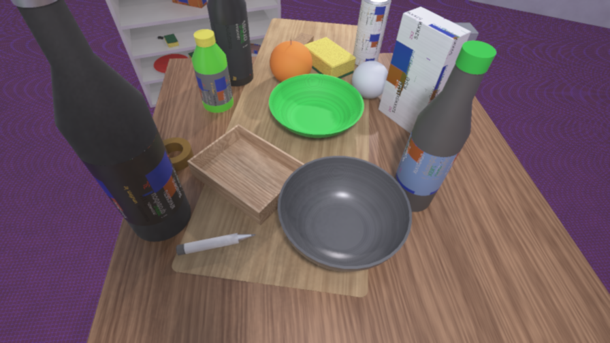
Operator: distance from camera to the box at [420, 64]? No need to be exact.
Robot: 484 mm
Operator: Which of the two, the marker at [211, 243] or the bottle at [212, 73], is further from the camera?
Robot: The bottle
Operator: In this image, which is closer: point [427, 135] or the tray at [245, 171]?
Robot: Point [427, 135]
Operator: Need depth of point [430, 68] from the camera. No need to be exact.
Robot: 473 mm
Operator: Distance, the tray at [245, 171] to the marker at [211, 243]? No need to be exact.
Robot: 127 mm
